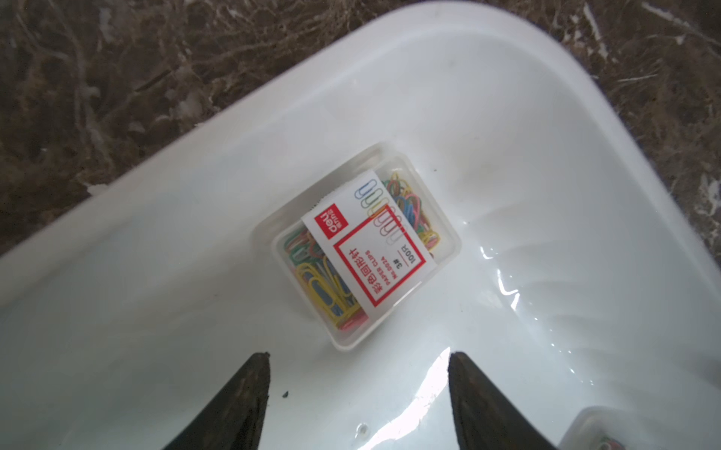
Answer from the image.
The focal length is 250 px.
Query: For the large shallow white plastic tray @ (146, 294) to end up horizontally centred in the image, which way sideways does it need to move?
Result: right
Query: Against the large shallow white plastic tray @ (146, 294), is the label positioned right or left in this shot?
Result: right
